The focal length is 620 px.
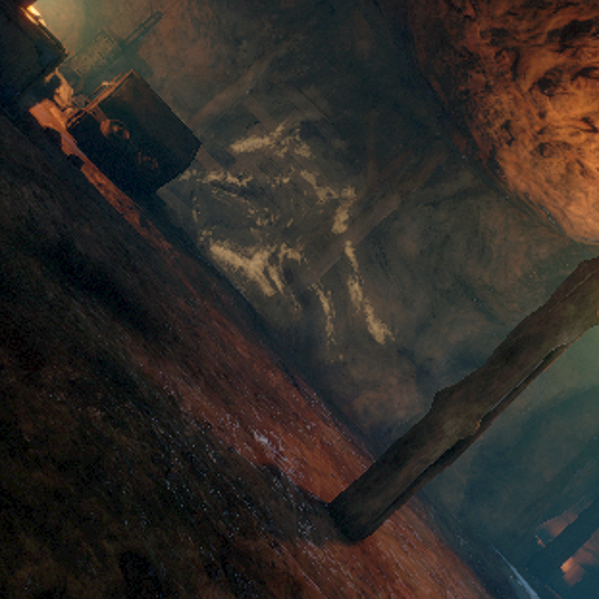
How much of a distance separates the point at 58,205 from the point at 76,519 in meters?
3.44

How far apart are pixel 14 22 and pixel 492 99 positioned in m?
5.68

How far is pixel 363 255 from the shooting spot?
1294cm

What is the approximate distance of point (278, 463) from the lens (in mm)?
5360

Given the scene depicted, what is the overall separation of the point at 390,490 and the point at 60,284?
125 inches

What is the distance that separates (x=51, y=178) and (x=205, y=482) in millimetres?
3241

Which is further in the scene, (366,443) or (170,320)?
(366,443)

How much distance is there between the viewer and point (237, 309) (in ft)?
29.2

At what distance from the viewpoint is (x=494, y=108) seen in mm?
7790

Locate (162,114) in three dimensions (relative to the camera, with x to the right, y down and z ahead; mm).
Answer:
(-2004, -2724, 8663)

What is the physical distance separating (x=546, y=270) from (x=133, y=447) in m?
9.78

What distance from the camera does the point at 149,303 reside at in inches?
215

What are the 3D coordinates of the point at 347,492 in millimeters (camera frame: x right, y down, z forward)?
(403, 1592, 5567)

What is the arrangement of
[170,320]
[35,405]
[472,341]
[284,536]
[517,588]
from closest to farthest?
[35,405] < [284,536] < [170,320] < [517,588] < [472,341]

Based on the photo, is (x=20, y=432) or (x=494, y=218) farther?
(x=494, y=218)

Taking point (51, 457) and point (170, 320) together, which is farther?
point (170, 320)

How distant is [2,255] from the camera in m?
3.57

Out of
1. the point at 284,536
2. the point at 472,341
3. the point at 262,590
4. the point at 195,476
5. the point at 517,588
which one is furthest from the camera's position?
the point at 472,341

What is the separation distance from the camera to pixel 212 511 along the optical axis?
10.6ft

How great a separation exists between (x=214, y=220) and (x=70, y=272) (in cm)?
804

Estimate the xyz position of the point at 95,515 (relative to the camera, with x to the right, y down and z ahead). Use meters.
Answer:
(-0.72, 0.74, 2.29)

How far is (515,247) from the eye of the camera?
36.7 feet

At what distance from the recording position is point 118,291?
4986 mm
